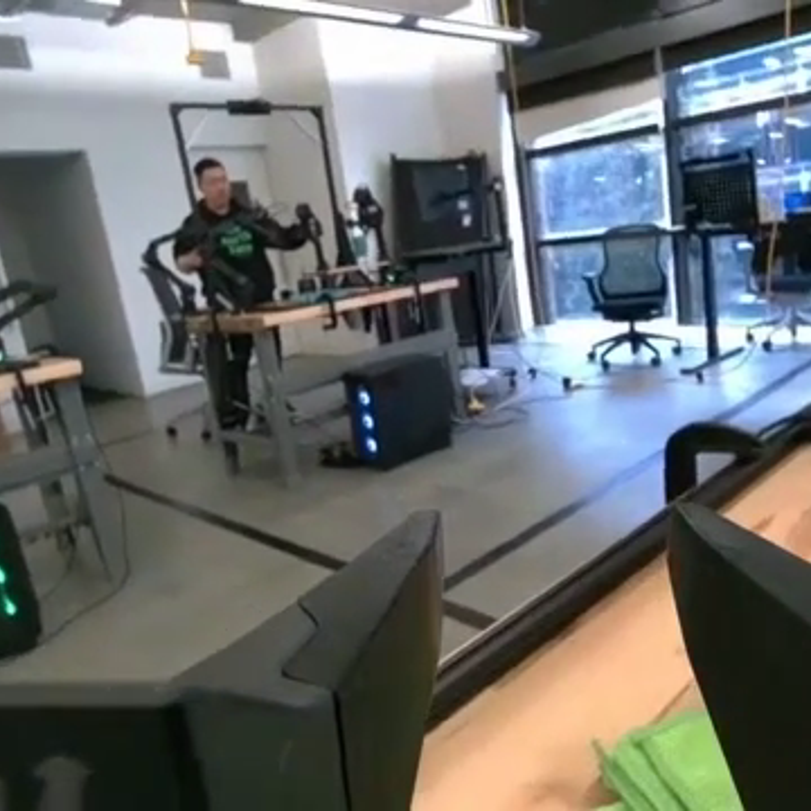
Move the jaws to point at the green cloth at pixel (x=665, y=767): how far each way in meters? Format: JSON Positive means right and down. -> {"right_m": 0.070, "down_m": 0.203}
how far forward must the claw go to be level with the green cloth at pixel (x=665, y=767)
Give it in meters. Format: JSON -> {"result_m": 0.153}
